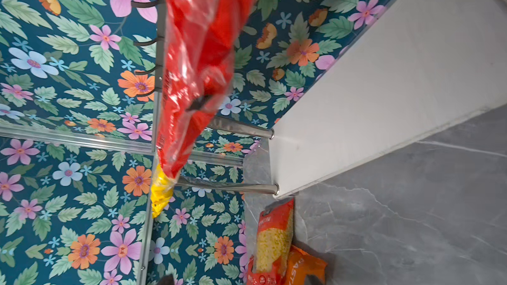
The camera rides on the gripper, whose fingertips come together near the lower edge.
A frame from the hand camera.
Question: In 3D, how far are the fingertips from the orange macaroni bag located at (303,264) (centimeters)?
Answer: about 44.8 cm

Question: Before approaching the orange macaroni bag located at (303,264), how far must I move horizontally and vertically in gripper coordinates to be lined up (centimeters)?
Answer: right 15.6 cm, down 32.1 cm

